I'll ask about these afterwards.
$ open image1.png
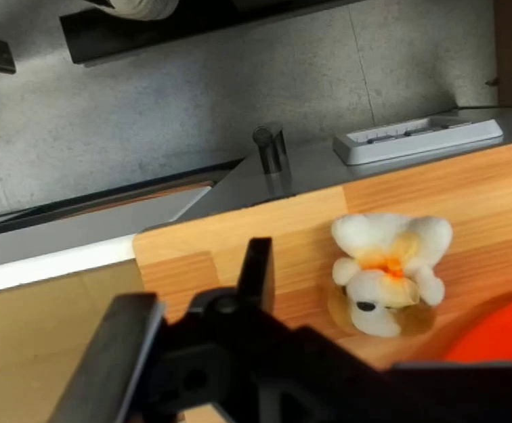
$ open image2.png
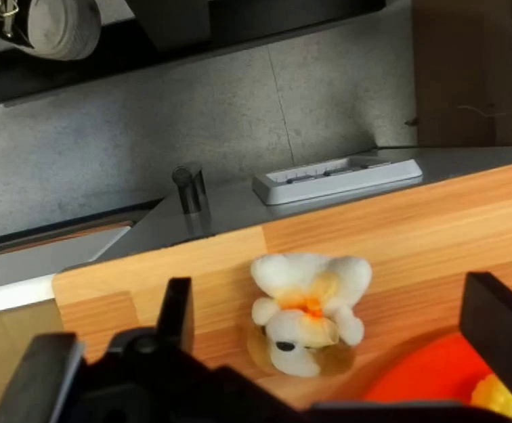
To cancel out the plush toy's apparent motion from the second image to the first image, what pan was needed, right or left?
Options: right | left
right

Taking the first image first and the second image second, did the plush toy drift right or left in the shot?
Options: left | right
left

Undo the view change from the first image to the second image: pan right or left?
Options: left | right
left

